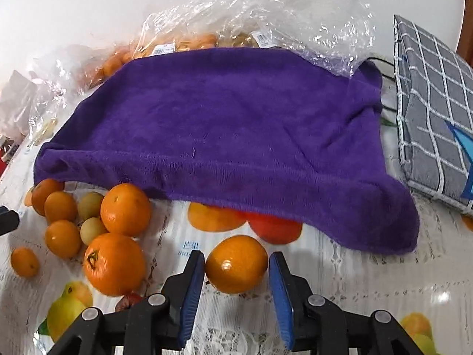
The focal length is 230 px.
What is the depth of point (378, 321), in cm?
6.0
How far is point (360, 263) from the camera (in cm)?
12.8
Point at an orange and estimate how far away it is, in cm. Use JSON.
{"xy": [235, 267], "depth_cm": 11.2}
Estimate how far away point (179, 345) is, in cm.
6.4
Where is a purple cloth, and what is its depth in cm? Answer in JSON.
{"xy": [260, 130], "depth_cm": 19.4}
